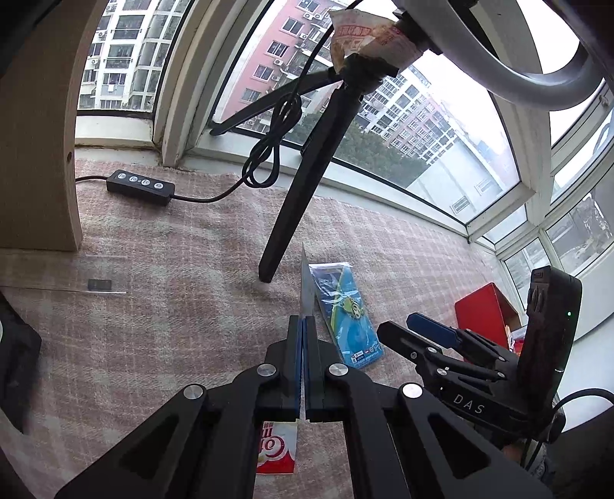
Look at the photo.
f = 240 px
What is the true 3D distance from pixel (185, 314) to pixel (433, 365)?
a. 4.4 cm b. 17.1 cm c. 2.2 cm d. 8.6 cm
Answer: b
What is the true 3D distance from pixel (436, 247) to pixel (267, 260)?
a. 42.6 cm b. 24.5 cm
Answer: a
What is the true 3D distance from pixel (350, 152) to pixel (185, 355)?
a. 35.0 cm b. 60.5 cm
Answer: a
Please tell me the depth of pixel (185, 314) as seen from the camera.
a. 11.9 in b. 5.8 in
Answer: b
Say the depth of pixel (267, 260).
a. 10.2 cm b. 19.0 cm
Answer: b
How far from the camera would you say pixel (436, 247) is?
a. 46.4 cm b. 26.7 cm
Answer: a
